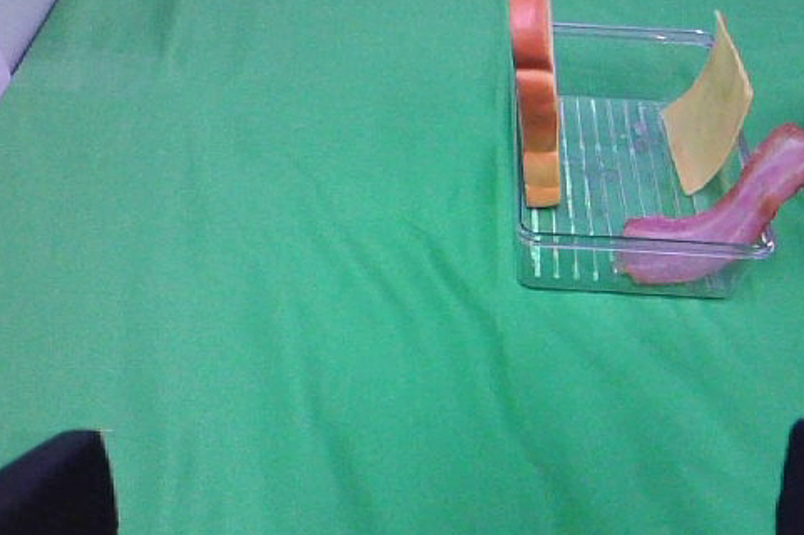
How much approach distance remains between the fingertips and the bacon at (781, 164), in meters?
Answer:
0.316 meters.
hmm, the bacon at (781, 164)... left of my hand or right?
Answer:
Right.
